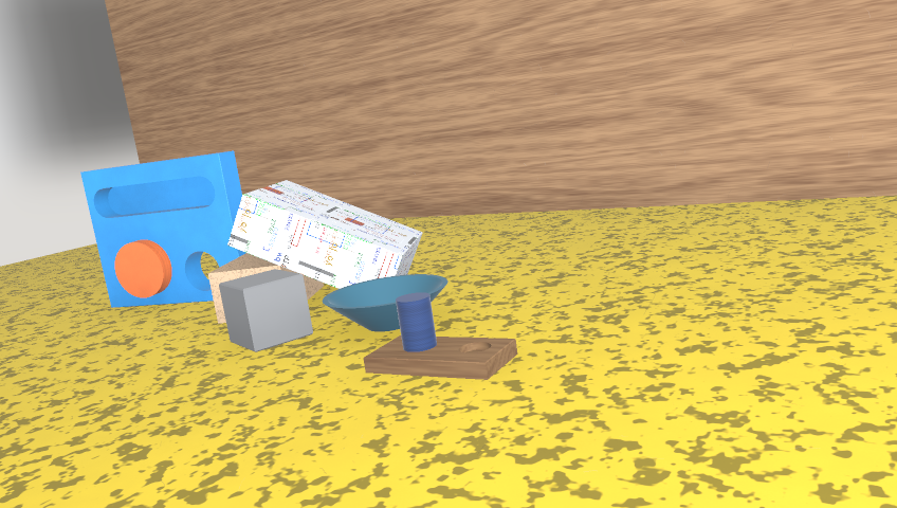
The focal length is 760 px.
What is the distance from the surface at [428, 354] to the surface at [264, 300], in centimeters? 15 cm
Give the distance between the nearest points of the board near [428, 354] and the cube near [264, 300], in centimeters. 10 cm
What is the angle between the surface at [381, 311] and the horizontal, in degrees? 44 deg
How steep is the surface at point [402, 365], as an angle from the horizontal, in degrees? 89 deg
